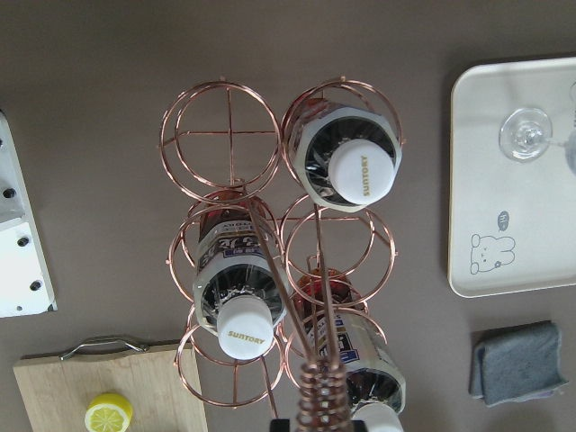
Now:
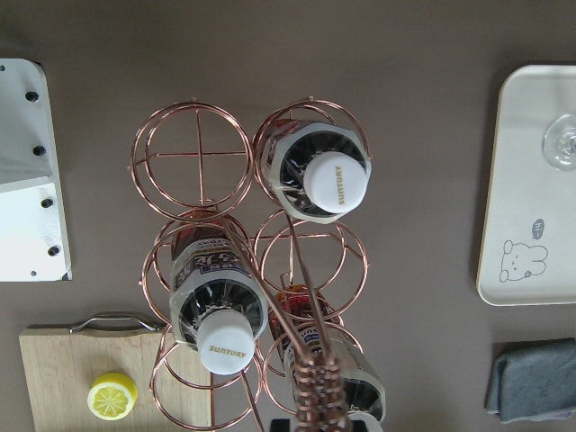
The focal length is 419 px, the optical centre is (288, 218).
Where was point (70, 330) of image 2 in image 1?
[61, 358]
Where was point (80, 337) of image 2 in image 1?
[71, 363]
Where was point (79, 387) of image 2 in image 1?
[76, 410]
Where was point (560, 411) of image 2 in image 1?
[542, 390]
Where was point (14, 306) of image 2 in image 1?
[6, 340]
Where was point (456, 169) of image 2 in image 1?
[417, 171]
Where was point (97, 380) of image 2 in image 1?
[92, 402]
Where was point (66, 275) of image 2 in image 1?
[51, 307]
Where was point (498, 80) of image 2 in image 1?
[449, 81]
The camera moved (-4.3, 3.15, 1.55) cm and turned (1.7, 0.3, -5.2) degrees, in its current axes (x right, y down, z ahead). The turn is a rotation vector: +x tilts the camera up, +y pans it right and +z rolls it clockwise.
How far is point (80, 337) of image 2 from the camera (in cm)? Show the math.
Same point in image 1: (71, 363)
Lens distortion: small
With the camera's turn undone = (71, 363) rotated by (-1.7, -0.3, 5.2) degrees = (53, 357)
Parallax in x = 53 - 80 = -27 px
Pixels from centre = 53 - 288 = -235 px
Depth = (focal length * move right - pixels from centre * move ahead) / parallax = (419 * (-4.3) - (-235) * 1.55) / (-27) = (-1801.7 - (-364.25)) / (-27) = -1437.45 / (-27) = 53.2 cm
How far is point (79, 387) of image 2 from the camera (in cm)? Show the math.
Same point in image 1: (76, 410)
Lens distortion: small
With the camera's turn undone = (76, 410) rotated by (-1.7, -0.3, 5.2) degrees = (53, 405)
Parallax in x = 53 - 79 = -26 px
Pixels from centre = 53 - 288 = -235 px
Depth = (focal length * move right - pixels from centre * move ahead) / parallax = (419 * (-4.3) - (-235) * 1.55) / (-26) = (-1801.7 - (-364.25)) / (-26) = -1437.45 / (-26) = 55.3 cm
